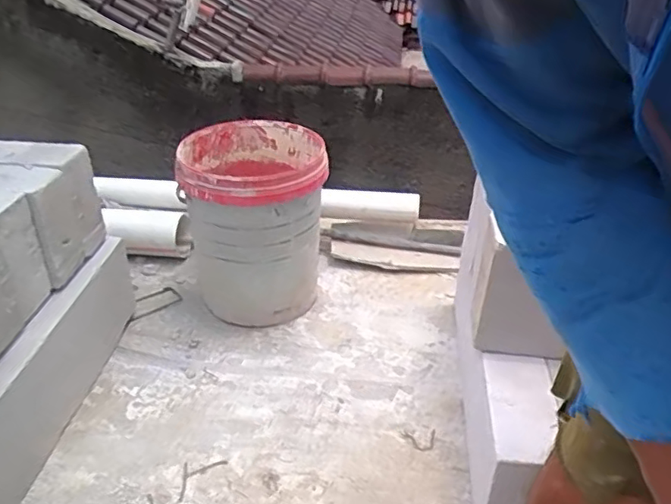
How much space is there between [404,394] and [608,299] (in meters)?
0.845

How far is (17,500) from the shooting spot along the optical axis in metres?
0.960

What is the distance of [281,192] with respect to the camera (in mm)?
1149

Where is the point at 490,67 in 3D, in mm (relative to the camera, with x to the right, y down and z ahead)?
(82, -97, 319)

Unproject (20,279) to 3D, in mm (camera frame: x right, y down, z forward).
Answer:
(-513, 45, 963)

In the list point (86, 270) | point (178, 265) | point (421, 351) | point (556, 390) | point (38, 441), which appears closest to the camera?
point (556, 390)

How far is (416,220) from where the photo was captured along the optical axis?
1.549 m

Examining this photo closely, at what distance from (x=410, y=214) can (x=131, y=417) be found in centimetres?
83.6

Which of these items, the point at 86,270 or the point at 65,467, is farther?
the point at 86,270

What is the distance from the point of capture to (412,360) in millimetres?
1246

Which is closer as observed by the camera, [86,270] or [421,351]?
[86,270]

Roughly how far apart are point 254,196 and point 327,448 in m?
0.480

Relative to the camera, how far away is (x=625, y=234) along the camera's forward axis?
34.9 centimetres

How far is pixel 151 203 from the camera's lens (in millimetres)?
1528

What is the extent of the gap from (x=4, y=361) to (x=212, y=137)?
0.625 m

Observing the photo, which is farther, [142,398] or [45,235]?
[142,398]

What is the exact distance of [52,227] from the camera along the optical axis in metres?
1.015

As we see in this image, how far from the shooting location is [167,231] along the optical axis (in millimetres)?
1519

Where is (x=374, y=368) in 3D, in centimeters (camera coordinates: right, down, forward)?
(8.0, 23.7, 122.2)

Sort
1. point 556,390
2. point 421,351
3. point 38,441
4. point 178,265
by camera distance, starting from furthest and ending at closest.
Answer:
point 178,265 → point 421,351 → point 38,441 → point 556,390

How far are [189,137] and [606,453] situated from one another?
1003 millimetres

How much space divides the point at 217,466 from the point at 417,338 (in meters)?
0.502

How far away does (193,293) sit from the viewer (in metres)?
1.403
